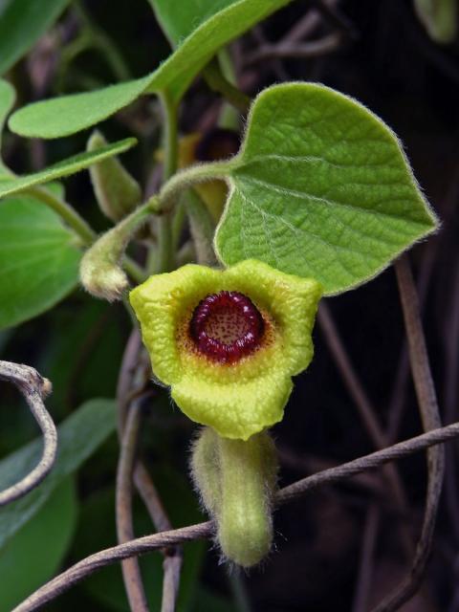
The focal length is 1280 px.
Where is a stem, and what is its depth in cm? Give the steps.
Location: (166, 175)
Endpoints: (164, 271), (166, 93)
Apparent size = √((166 − 164)² + (271 − 93)²) = 178 px
Physical size ≈ 2.8 cm
Depth = focal length × physical size ÷ apparent size = 1280 × 2.8 ÷ 178 = 20.1 cm
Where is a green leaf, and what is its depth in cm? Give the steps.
Location: (320, 190)
Endpoints: (248, 125), (395, 255)
Apparent size = √((395 − 248)² + (255 − 125)²) = 196 px
Physical size ≈ 2.5 cm
Depth = focal length × physical size ÷ apparent size = 1280 × 2.5 ÷ 196 = 16.3 cm
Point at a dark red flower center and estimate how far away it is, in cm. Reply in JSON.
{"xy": [227, 326], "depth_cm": 16.5}
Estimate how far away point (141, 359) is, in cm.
22.0
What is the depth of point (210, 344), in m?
0.165
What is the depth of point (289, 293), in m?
0.158
